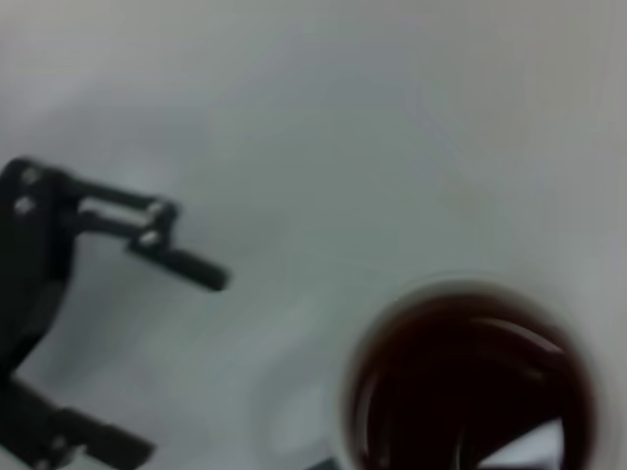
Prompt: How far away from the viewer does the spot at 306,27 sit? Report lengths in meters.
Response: around 0.39 metres

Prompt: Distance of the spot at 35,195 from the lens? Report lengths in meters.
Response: around 0.31 metres

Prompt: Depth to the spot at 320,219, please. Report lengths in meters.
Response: around 0.37 metres

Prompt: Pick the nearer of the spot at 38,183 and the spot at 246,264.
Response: the spot at 38,183

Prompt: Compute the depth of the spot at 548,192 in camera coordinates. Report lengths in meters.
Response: around 0.36 metres

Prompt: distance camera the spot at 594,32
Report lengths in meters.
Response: around 0.37 metres

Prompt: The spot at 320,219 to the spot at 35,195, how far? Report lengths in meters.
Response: around 0.12 metres

